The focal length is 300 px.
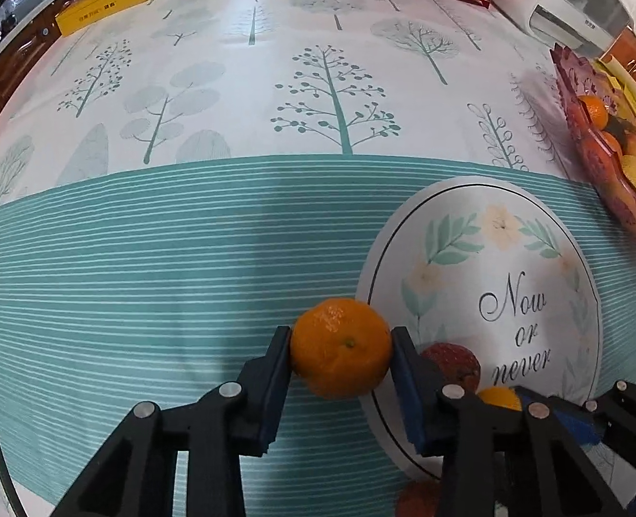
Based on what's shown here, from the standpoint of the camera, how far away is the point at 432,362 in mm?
89

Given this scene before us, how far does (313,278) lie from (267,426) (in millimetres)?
81

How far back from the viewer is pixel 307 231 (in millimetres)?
151

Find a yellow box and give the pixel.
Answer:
[108, 8]

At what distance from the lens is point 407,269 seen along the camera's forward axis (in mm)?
148

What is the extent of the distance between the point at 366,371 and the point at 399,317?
50mm

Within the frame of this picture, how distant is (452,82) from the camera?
0.21m

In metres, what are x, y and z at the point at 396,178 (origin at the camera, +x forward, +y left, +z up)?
(0.165, -0.046, 0.048)

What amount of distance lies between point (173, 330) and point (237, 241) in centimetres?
5.6

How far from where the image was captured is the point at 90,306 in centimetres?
12.8

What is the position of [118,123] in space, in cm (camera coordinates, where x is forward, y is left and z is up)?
(16.8, 15.3, 10.1)

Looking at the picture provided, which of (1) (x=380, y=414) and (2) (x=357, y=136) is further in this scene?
(2) (x=357, y=136)

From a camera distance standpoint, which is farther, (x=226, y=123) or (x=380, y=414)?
(x=226, y=123)

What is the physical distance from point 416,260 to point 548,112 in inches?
10.32

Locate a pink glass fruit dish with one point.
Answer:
(573, 95)

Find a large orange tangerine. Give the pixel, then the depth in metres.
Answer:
(341, 348), 0.096 metres

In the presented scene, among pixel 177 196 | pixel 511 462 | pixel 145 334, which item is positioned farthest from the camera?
pixel 177 196

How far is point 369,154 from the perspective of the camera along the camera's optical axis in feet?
0.56

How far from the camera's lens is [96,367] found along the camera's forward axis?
0.12 meters

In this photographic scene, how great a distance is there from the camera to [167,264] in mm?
140
